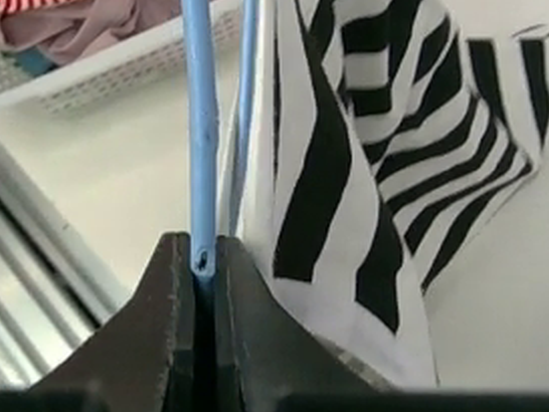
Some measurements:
> Estimate how far from the lens pixel column 483, row 346 is.
Approx. 540 mm
> How much farther from the camera is pixel column 537, row 101 than pixel column 270, row 362?
Approx. 489 mm
> Give me the range from the camera to pixel column 254, row 360.
Approx. 87 mm
> What's the camera's distance to pixel column 35, row 107?
Approx. 671 mm
